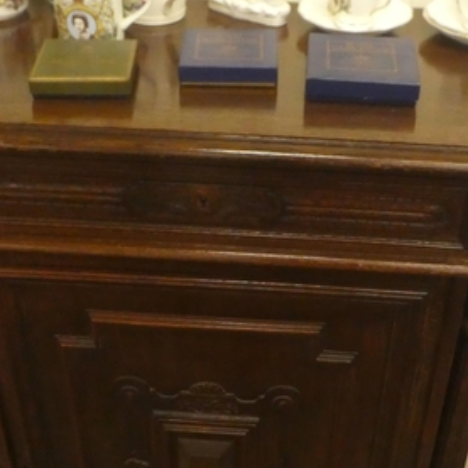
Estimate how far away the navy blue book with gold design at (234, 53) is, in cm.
87.6
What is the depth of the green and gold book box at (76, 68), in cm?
85.5
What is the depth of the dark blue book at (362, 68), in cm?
84.3
